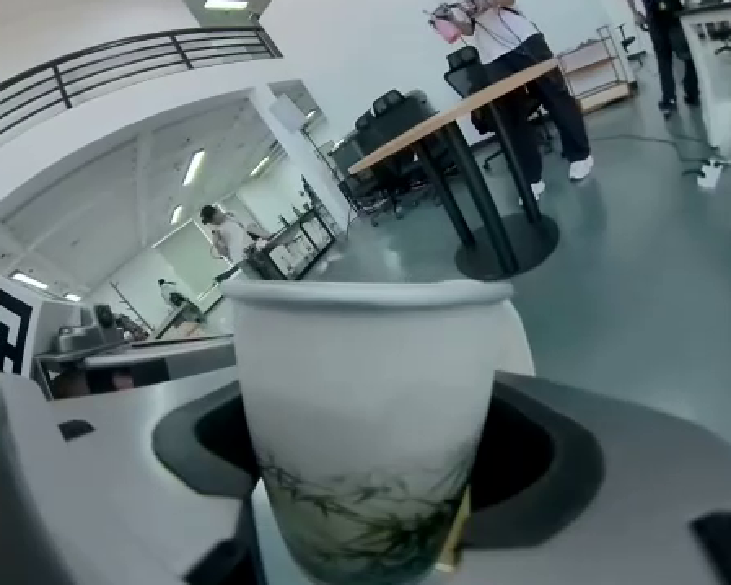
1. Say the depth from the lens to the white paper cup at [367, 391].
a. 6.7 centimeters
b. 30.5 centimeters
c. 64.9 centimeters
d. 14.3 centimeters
a
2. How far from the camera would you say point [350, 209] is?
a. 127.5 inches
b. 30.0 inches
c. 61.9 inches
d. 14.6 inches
a
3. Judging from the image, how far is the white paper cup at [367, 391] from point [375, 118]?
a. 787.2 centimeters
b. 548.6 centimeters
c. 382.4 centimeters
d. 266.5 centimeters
d
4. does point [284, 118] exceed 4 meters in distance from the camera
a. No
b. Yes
a
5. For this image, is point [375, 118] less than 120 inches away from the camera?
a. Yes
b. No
a
